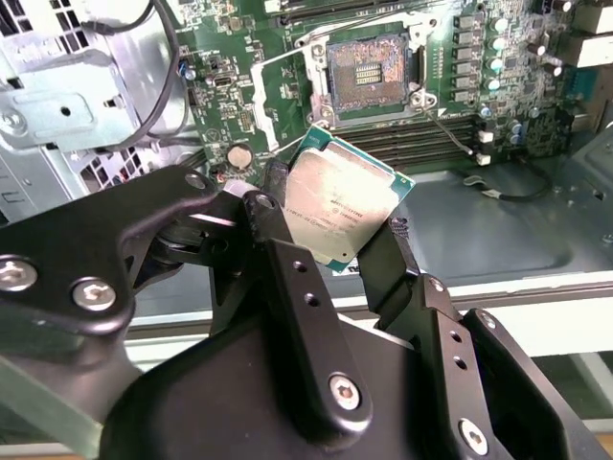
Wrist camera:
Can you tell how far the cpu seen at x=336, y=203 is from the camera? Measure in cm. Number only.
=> 15
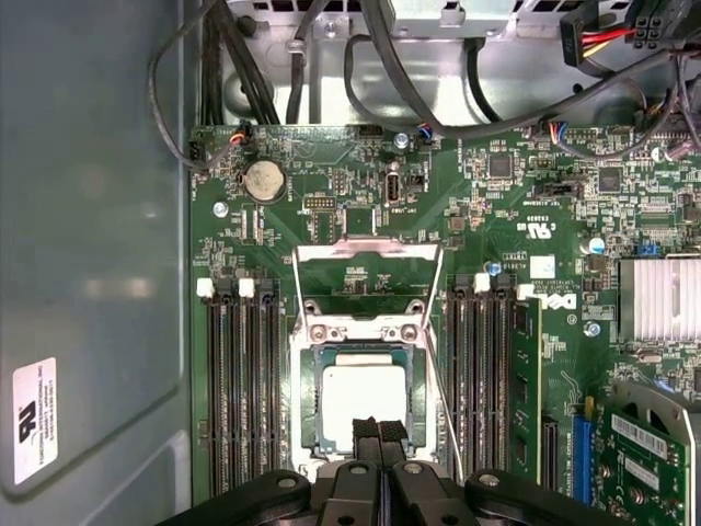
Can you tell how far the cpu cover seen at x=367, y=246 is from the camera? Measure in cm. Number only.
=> 22
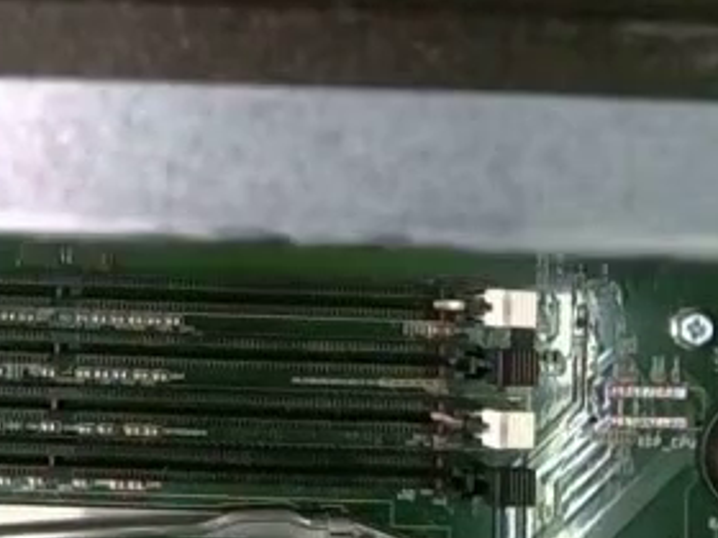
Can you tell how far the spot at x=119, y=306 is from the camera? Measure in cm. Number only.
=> 18
